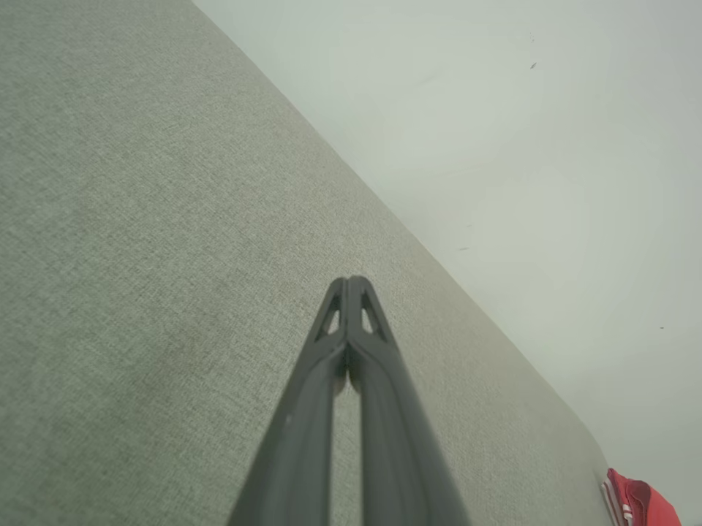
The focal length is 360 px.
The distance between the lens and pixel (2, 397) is 11 centimeters.
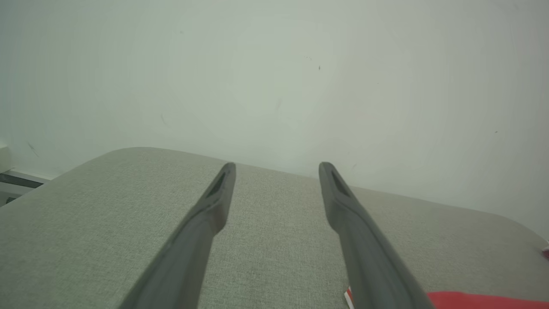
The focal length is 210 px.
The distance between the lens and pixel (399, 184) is 64 centimeters.
